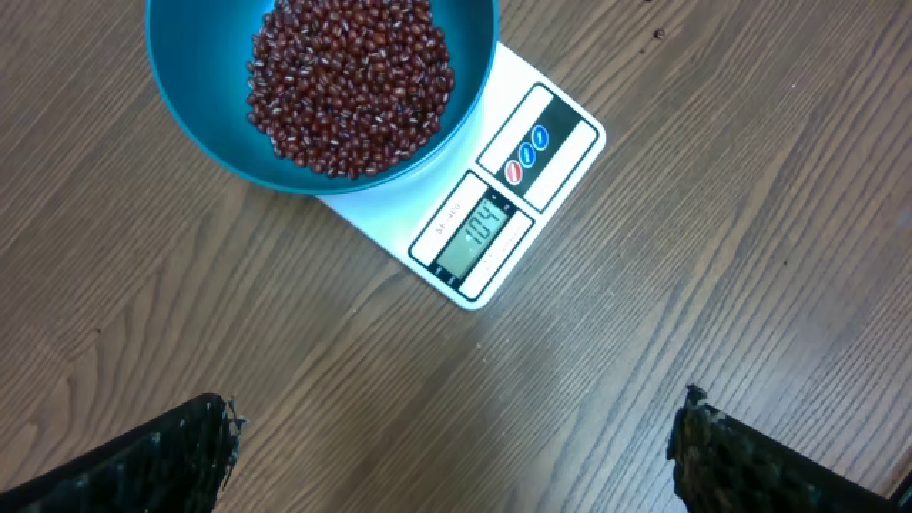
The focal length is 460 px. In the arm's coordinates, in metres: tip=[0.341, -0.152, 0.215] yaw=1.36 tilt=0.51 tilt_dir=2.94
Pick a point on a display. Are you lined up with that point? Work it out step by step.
Display: at (476, 234)
Where the gripper would land: (457, 324)
Gap right in the image: about 0.013 m
Gap up in the image: about 0.060 m
Image right, in the arm's axes = (cos(yaw), sin(yaw)) = (cos(1.36), sin(1.36)) = (0.209, 0.978)
Image up, in the arm's axes = (-sin(yaw), cos(yaw)) = (-0.978, 0.209)
Move = gap right * image right + gap up * image up = 0.013 * (0.209, 0.978) + 0.060 * (-0.978, 0.209) = (-0.056, 0.025) m
Goal = tip + move = (0.341, -0.152) + (-0.056, 0.025) = (0.285, -0.127) m
Length of the move = sqrt((-0.056)^2 + 0.025^2) = 0.061 m
Lined up (within 0.02 m)? 0.061 >= 0.02, so no
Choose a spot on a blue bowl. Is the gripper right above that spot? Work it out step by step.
Blue bowl: at (201, 30)
Where the gripper would land: (457, 324)
Gap right in the image: about -0.139 m
Gap up in the image: about 0.163 m
Image right, in the arm's axes = (cos(yaw), sin(yaw)) = (cos(1.36), sin(1.36)) = (0.209, 0.978)
Image up, in the arm's axes = (-sin(yaw), cos(yaw)) = (-0.978, 0.209)
Move = gap right * image right + gap up * image up = -0.139 * (0.209, 0.978) + 0.163 * (-0.978, 0.209) = (-0.188, -0.102) m
Goal = tip + move = (0.341, -0.152) + (-0.188, -0.102) = (0.153, -0.254) m
Length of the move = sqrt((-0.188)^2 + (-0.102)^2) = 0.214 m
Lined up (within 0.02 m)? 0.214 >= 0.02, so no
